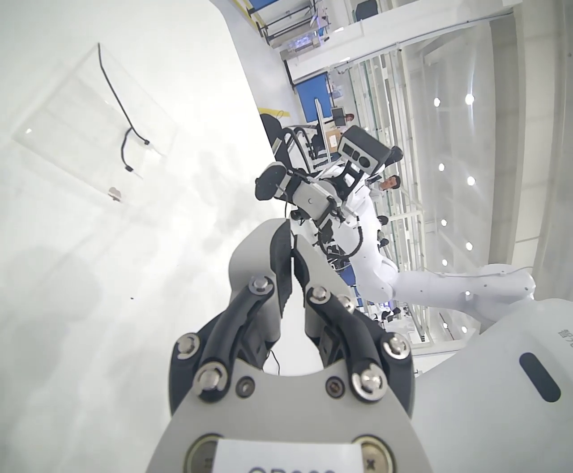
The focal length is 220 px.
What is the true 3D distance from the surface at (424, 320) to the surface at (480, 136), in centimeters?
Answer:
442.2
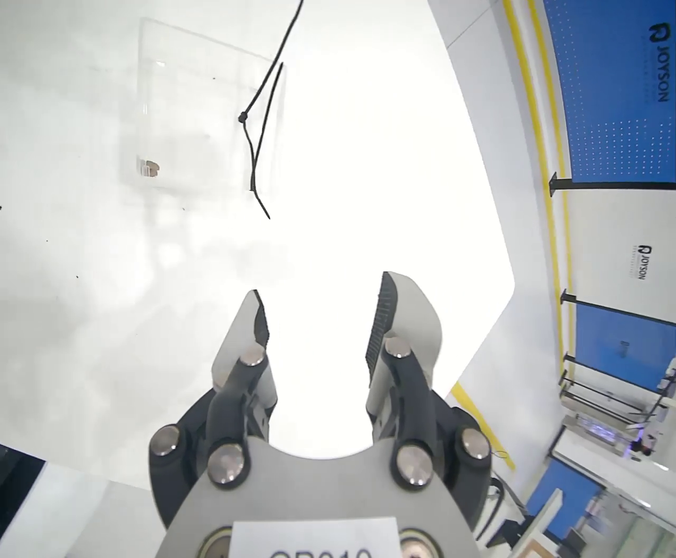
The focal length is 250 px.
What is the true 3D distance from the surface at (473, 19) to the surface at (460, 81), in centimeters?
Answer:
26.3
